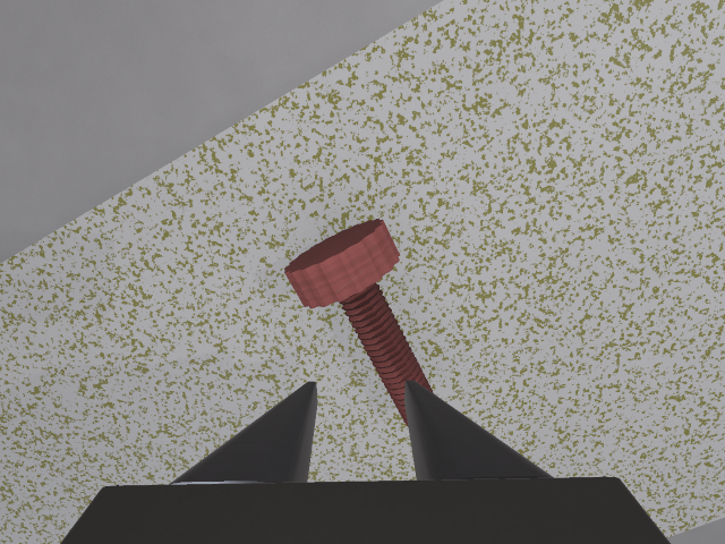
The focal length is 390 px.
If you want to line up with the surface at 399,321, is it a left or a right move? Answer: Right.
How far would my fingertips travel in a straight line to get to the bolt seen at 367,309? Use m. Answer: 0.047 m.
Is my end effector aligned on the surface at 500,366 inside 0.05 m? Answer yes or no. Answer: No.
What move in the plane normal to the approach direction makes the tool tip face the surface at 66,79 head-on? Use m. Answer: Left by 0.130 m; up by 0.104 m.
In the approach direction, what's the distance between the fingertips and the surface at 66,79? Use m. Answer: 0.083 m.
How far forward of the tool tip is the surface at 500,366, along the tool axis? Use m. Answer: 0.077 m.
